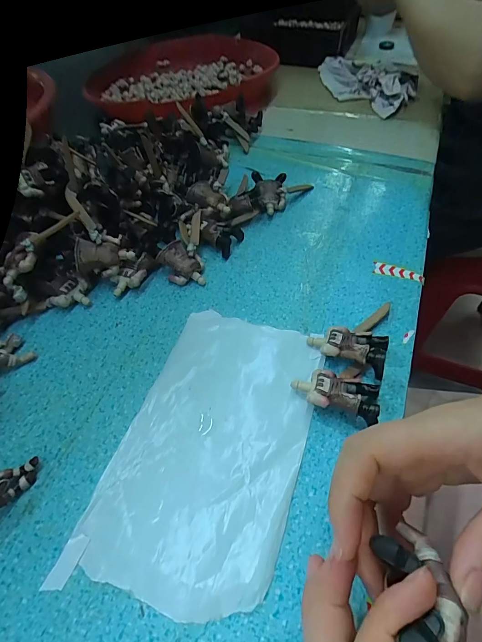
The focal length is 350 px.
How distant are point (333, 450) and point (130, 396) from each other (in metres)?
0.151

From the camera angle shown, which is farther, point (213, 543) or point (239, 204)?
point (239, 204)

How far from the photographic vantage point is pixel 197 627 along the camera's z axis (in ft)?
0.604

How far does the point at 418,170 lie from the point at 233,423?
1.303 ft

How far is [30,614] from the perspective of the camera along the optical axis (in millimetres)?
189

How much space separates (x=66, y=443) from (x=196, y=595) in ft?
0.419

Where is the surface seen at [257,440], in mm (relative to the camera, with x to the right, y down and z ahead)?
(11, 82, 242)

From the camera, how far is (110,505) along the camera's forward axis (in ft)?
0.715

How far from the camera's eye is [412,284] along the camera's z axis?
0.326 m

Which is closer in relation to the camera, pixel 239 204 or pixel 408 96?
pixel 239 204

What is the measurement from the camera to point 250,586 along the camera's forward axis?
7.56 inches

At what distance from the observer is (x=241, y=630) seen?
0.604ft

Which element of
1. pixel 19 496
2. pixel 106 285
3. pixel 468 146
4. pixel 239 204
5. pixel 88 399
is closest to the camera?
pixel 19 496

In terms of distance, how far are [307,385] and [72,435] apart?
17.1 cm

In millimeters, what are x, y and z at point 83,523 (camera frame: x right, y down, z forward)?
(-96, 123, 212)

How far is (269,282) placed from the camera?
0.329 m

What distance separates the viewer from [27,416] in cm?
25.5

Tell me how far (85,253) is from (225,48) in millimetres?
473

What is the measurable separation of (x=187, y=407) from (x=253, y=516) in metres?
0.085

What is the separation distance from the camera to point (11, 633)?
0.604ft

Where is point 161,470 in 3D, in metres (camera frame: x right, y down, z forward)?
(-0.052, 0.098, 0.231)

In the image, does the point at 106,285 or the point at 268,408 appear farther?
the point at 106,285

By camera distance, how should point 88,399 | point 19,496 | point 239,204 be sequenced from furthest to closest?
point 239,204
point 88,399
point 19,496
